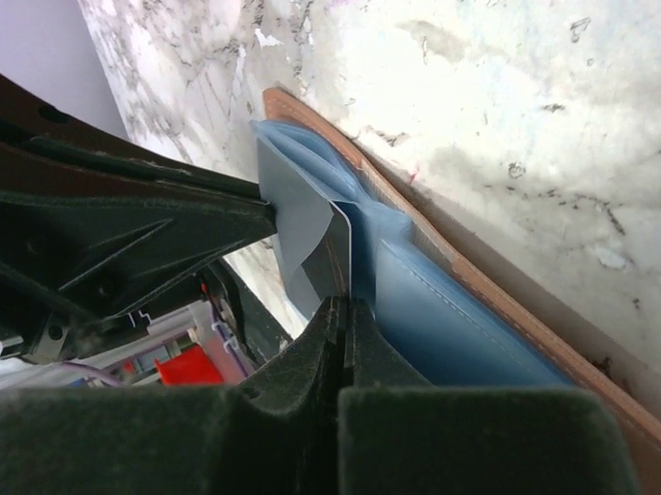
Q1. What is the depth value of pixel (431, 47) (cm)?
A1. 9 cm

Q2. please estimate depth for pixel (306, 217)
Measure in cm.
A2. 15 cm

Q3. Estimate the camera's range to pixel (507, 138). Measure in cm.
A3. 8 cm

